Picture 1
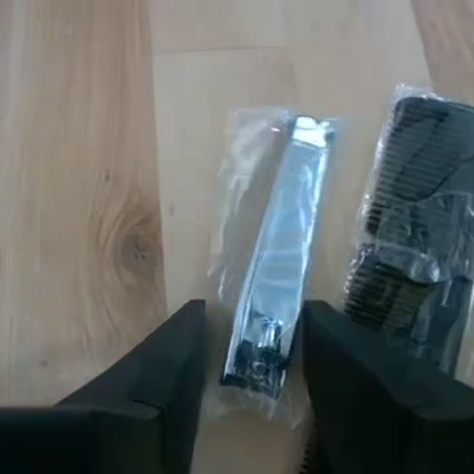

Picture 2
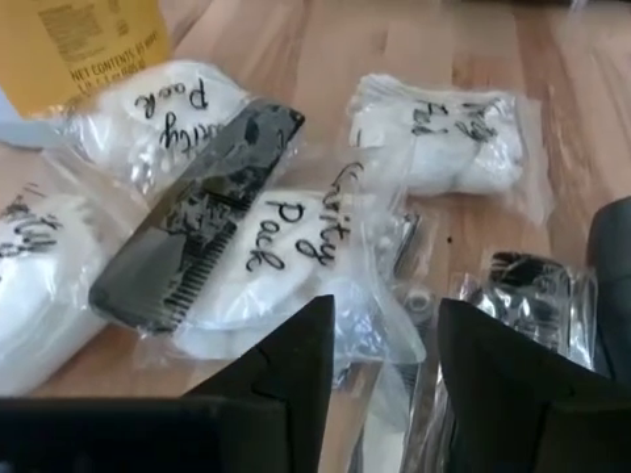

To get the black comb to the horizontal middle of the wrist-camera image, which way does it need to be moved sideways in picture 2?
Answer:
right
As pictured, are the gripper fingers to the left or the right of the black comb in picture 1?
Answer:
left
